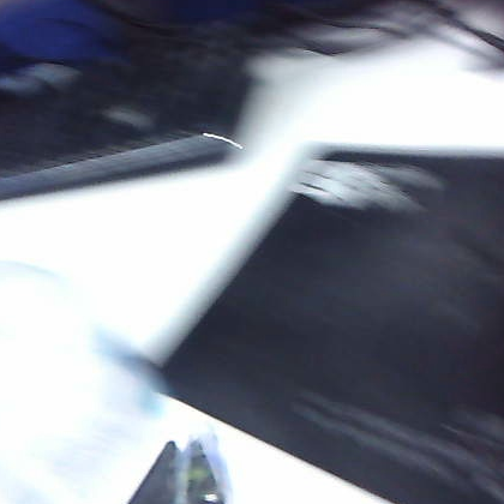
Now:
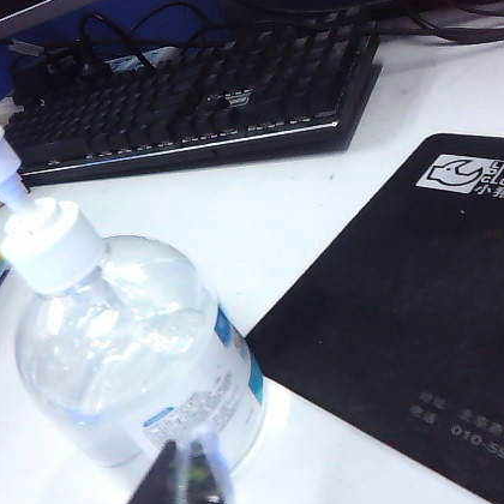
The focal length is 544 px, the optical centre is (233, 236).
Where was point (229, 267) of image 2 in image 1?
[125, 285]
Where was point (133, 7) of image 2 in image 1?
[22, 28]
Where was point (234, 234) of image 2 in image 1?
[130, 252]
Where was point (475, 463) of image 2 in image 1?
[354, 454]
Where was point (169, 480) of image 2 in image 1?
on the gripper
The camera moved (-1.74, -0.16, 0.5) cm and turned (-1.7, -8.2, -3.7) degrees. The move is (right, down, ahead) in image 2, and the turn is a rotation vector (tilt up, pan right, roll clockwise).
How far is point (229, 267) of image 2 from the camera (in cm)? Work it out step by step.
Same point in image 1: (125, 285)
Lens distortion: small
Without the rotation = (125, 285) rotated by (1.7, 8.2, 3.7) degrees = (202, 264)
Parallax in x = 202 - 229 = -27 px
Pixels from centre = 202 - 233 = -31 px
Depth = (focal length * move right - pixels from centre * move ahead) / parallax = (544 * (-1.74) - (-31) * 0.5) / (-27) = (-946.56 - (-15.5)) / (-27) = -931.06 / (-27) = 34.5 cm
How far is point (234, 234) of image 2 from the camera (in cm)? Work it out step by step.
Same point in image 1: (130, 252)
Lens distortion: small
Without the rotation = (130, 252) rotated by (1.7, 8.2, 3.7) degrees = (209, 232)
Parallax in x = 209 - 234 = -25 px
Pixels from centre = 209 - 233 = -24 px
Depth = (focal length * move right - pixels from centre * move ahead) / parallax = (544 * (-1.74) - (-24) * 0.5) / (-25) = (-946.56 - (-12)) / (-25) = -934.56 / (-25) = 37.4 cm
